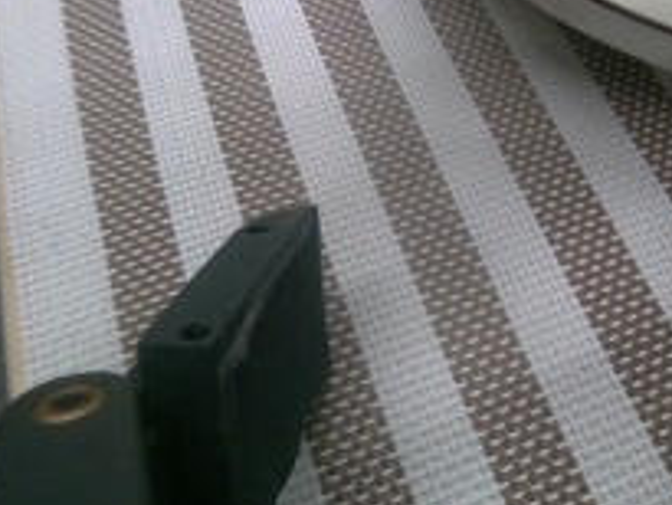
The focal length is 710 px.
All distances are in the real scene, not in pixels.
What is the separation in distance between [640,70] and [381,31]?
0.168 feet

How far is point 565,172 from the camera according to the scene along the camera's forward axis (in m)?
0.12

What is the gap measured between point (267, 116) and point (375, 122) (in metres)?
0.02

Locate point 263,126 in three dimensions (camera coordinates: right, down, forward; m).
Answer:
(-0.013, -0.023, 0.134)

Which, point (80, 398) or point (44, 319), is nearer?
point (80, 398)

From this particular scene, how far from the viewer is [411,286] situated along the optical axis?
11.5 cm

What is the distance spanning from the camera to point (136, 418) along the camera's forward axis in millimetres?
67

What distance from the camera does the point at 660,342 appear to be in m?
0.10

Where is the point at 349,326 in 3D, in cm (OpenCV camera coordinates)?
(0.3, 1.1, 11.4)

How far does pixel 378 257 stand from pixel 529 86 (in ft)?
0.14

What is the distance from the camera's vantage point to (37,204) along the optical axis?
13.4 centimetres

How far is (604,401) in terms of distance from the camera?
10.1cm

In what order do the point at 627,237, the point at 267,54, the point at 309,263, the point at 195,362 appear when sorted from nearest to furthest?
the point at 195,362 < the point at 309,263 < the point at 627,237 < the point at 267,54

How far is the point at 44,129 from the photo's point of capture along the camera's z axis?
14.1cm

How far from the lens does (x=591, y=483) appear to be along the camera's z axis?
97 millimetres

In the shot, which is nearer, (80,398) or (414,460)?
(80,398)

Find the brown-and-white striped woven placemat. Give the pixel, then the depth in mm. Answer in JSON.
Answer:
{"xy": [509, 293], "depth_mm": 111}

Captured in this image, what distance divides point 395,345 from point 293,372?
30 millimetres
